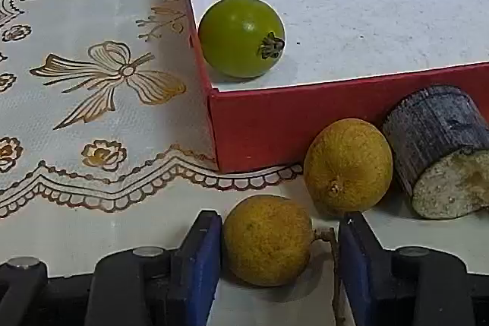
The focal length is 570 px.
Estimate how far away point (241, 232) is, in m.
0.146
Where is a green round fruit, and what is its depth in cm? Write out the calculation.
Position in the image: (240, 31)
Edges: (199, 36), (284, 36)
Size in pixels = 284 − 199 = 85 px
Physical size ≈ 3.4 cm
Depth = focal length × physical size ÷ size in pixels = 570 × 3.4 ÷ 85 = 22.8 cm
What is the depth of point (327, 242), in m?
0.170
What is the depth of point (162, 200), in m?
0.189
